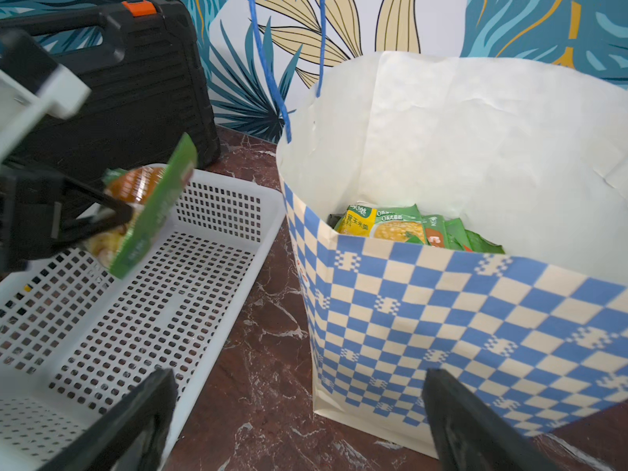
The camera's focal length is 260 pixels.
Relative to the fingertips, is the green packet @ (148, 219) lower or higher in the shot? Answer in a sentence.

In the shot, the green packet @ (148, 219) appears higher than the fingertips.

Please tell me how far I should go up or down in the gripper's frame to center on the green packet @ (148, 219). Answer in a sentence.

You'd move 2.1 centimetres down.

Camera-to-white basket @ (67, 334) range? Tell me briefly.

About 34.5 centimetres from the camera.

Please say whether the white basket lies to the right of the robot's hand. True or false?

False

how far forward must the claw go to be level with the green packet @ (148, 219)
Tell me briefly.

Roughly 18.0 centimetres ahead of the tips.

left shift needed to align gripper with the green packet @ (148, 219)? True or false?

True

